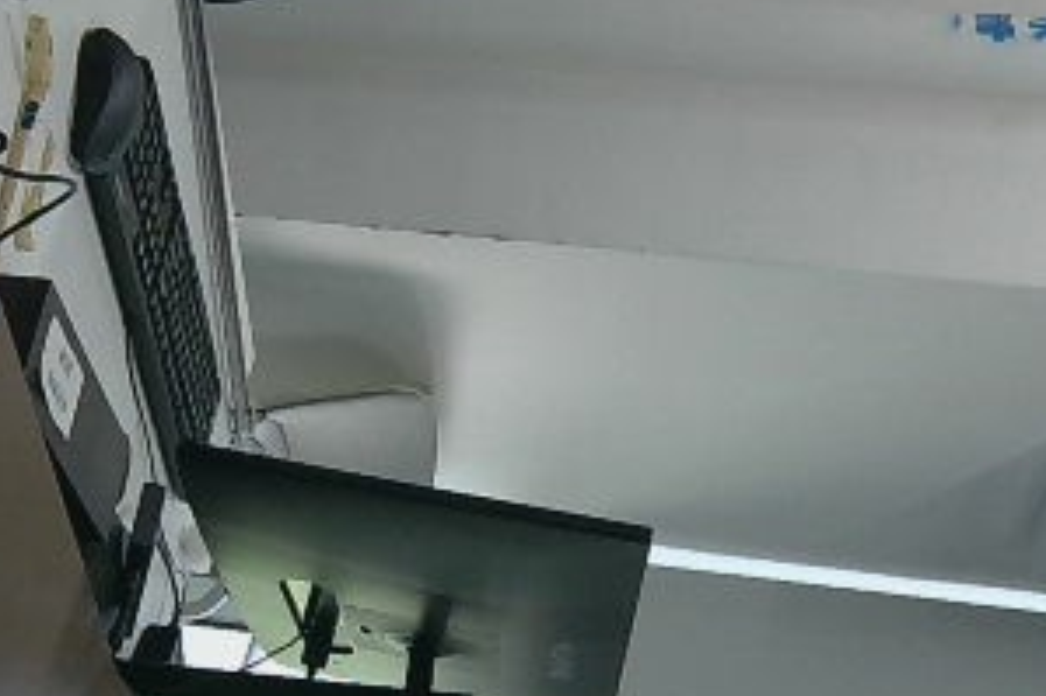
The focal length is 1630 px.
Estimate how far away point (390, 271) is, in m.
2.53
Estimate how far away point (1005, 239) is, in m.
2.36
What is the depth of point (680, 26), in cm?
248.6
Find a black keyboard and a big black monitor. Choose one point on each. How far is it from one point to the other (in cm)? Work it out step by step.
Black keyboard: pixel (124, 155), depth: about 126.1 cm
Big black monitor: pixel (386, 585), depth: about 118.7 cm
Difference across the image: about 38.6 cm
Depth difference = 126.1 - 118.7 = 7.4 cm
Distance = sqrt(difference across the image^2 + depth difference^2) = sqrt(38.6^2 + 7.4^2) = 39.3 cm
